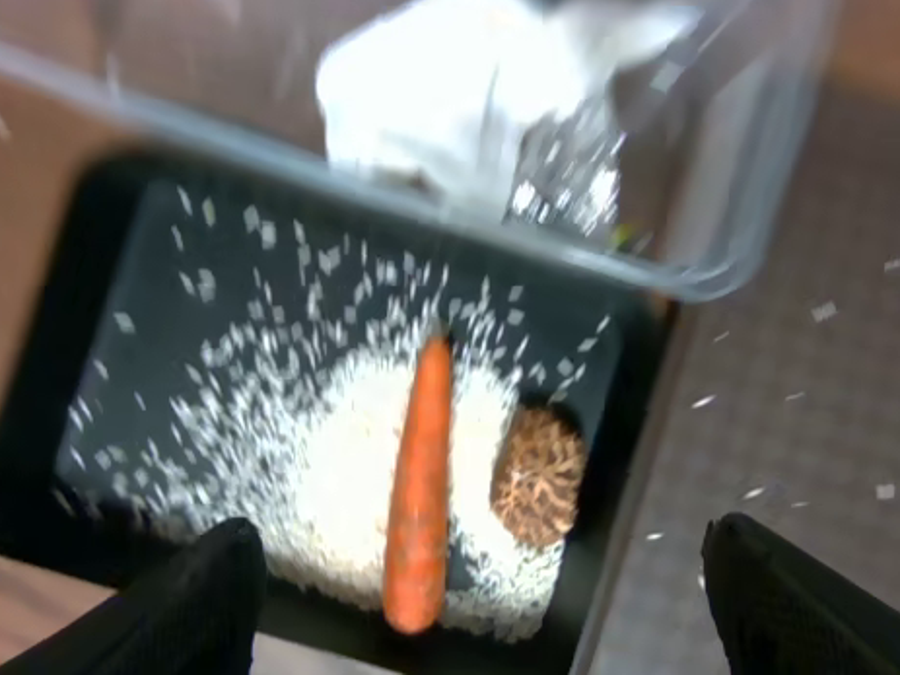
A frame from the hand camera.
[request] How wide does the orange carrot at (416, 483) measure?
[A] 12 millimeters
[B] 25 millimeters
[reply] B
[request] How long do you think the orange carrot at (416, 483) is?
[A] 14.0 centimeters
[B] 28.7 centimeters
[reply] A
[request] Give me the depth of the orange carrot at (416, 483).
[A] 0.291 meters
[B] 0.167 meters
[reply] A
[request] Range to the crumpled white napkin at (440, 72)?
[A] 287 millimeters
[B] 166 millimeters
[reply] A
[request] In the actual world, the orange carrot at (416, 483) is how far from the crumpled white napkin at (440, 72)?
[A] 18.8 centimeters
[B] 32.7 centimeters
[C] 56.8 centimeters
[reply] A
